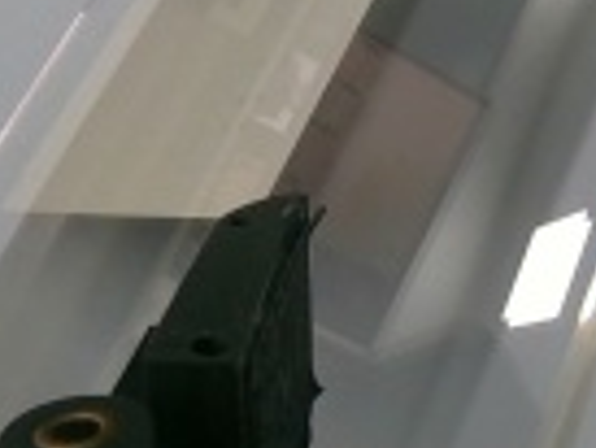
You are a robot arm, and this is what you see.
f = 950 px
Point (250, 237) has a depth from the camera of 10.1 centimeters.
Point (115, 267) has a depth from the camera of 25.3 centimeters.
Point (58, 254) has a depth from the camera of 26.6 centimeters.
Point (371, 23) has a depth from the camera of 25.3 centimeters.
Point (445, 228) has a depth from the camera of 21.0 centimeters.
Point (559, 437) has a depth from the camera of 17.6 centimeters.
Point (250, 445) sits 7.8 centimeters from the camera.
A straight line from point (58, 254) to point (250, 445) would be 19.8 centimeters long.
